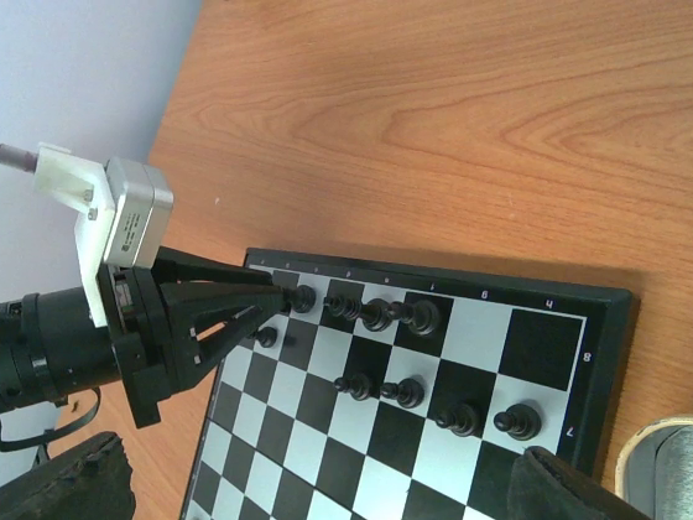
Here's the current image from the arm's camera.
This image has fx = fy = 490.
Left/right offset of the corner square at (542, 341) with respect to the end effector?
[A] left by 10cm [B] right by 10cm
B
In the tool frame, what's the up-or-down component of the offset to the board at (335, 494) from the tool axis?
[A] up by 16cm [B] down by 16cm
B
How far in the gripper's pointing direction does the board lie beyond the fingertips?
[A] 6cm [B] 12cm
B
By how much should the gripper move forward to bring its tips level with the corner square at (542, 341)?
[A] 43cm [B] 11cm [C] 22cm [D] 83cm
B
